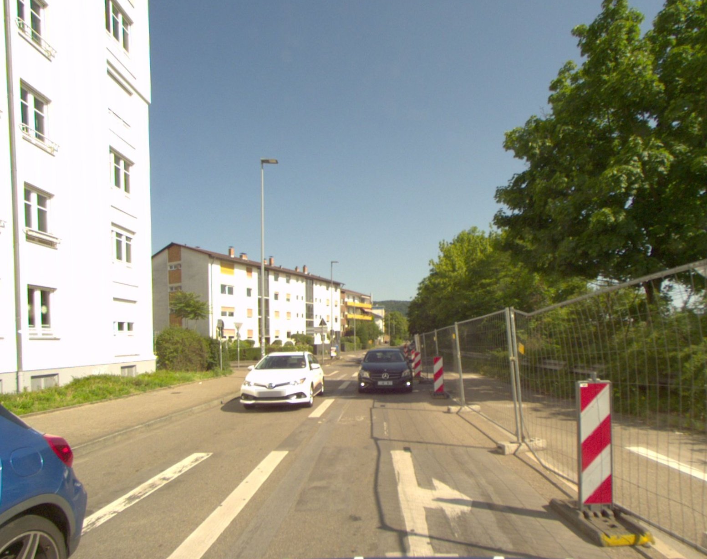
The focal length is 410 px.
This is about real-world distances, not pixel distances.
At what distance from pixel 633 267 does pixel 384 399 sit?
742 centimetres

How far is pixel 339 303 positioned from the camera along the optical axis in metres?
79.0

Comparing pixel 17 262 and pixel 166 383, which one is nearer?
pixel 17 262

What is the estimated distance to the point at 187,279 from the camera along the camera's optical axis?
179 ft

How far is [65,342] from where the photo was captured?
12.9 m

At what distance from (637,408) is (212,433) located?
8576 millimetres

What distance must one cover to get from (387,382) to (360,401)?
128cm

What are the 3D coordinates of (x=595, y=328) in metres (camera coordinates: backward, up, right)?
(-14.01, -1.72, 8.30)

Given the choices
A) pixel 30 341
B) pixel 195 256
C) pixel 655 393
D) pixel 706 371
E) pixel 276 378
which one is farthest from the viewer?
pixel 195 256

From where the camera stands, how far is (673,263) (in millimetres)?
10602

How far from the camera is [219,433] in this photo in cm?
797

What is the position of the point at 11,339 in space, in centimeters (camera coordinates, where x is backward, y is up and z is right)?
(-1102, -163, -909)

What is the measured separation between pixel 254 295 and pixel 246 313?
3.00m

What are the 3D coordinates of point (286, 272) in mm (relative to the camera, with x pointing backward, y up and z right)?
(-65648, 770, -10411)

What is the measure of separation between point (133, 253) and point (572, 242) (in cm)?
1597

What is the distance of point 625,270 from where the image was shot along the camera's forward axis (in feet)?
33.4

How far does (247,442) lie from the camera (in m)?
7.13

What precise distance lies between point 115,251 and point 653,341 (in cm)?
1882

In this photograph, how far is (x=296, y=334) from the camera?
62995mm

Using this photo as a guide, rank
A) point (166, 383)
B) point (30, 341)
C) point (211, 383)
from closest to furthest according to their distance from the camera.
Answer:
1. point (30, 341)
2. point (166, 383)
3. point (211, 383)

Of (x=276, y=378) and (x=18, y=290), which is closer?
(x=276, y=378)

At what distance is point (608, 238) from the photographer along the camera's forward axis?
9.98 metres

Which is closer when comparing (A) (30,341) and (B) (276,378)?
(B) (276,378)
